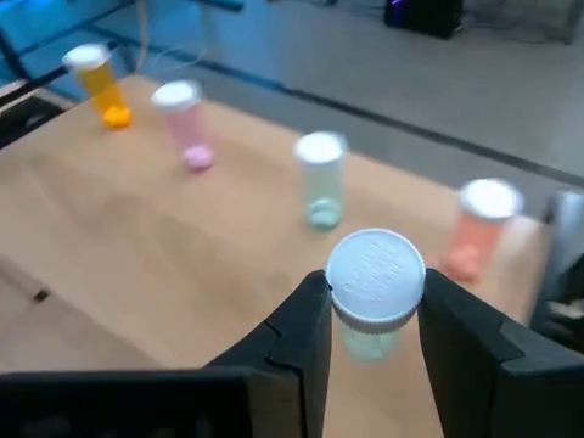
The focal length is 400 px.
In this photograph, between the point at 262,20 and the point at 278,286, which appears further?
the point at 262,20

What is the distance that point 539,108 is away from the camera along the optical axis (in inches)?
74.35

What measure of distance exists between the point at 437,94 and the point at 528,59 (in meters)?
0.71

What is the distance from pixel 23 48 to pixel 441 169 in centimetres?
268.5

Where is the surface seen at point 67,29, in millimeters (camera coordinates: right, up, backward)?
(-1498, 1275, -2831)

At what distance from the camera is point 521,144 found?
1734mm

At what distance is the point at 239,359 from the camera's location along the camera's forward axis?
6.2 cm

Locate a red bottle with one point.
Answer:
(479, 228)

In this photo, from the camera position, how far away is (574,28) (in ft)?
7.51

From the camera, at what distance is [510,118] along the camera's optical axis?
1.86 meters

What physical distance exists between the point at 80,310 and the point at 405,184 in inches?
8.71

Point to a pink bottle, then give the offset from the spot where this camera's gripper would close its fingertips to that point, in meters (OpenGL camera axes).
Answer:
(183, 122), offset (-0.097, 0.084, -0.171)

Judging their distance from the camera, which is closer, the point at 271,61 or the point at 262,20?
the point at 271,61

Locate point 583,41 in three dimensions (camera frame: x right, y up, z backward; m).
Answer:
(1.848, 1.130, -2.282)

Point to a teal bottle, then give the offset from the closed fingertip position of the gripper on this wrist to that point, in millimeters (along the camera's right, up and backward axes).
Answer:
[321,181], offset (-6, 40, -122)

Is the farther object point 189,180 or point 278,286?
point 189,180

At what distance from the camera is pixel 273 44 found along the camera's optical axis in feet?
8.37

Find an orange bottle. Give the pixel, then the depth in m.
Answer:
(97, 78), 0.320 m

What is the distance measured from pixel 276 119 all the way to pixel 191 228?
1813 mm

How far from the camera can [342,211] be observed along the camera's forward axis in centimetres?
26.9

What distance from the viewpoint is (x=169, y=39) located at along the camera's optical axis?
2690 mm
